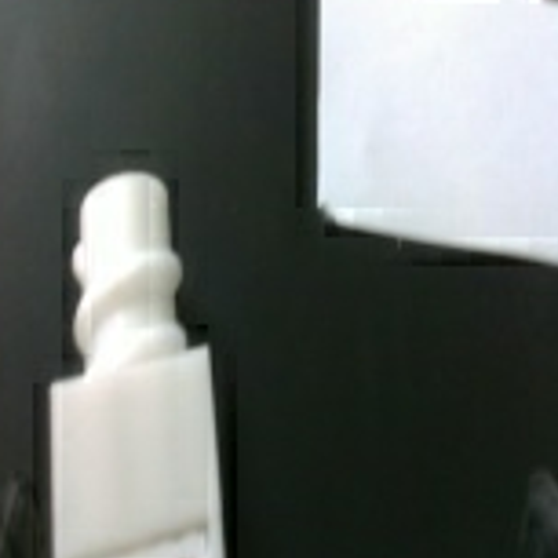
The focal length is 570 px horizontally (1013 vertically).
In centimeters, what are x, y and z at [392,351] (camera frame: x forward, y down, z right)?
(15.6, 1.1, 3.0)

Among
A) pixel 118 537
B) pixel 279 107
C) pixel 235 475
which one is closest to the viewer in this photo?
pixel 118 537

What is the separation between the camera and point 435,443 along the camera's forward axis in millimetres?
154

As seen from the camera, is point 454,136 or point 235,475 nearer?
point 235,475

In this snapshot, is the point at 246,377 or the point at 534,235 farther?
the point at 534,235

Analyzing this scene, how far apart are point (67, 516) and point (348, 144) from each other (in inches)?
3.75

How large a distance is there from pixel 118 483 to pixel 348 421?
64 millimetres

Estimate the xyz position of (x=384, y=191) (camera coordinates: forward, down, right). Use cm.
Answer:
(16.4, -1.4, 3.0)

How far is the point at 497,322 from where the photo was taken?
0.537ft

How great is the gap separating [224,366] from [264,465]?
17mm

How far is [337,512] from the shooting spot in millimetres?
146

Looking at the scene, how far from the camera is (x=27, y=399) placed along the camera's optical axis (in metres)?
0.135

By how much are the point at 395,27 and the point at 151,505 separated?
111mm

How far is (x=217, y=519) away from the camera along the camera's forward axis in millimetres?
109

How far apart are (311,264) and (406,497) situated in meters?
0.041

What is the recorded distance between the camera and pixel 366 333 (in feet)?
0.510

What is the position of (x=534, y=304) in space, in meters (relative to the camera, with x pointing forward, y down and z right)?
(0.167, 0.004, 0.071)

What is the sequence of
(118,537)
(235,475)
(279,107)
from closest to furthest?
(118,537) → (235,475) → (279,107)

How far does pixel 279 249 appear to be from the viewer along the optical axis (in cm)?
15.4

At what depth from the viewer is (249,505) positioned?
14.1 cm

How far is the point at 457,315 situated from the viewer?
0.162m

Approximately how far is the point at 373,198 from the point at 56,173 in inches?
3.38

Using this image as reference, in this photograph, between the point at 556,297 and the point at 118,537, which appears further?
the point at 556,297
